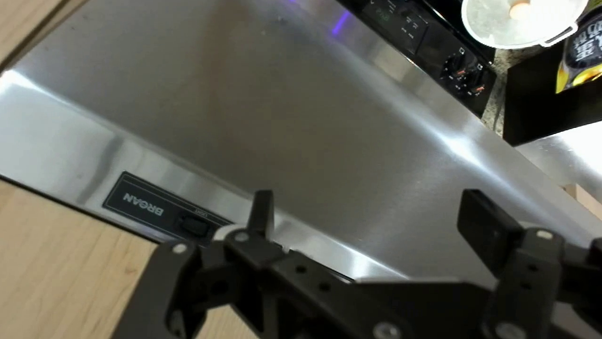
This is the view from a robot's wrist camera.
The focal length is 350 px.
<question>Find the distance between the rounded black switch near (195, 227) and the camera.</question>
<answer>About 10.9 inches.</answer>
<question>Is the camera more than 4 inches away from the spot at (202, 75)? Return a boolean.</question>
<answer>True</answer>
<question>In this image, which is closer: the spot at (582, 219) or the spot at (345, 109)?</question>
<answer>The spot at (345, 109).</answer>
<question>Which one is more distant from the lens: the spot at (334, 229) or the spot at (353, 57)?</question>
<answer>The spot at (334, 229).</answer>
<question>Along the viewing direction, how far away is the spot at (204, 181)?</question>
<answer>About 11.4 inches.</answer>
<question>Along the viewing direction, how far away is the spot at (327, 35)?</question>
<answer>About 7.9 inches.</answer>
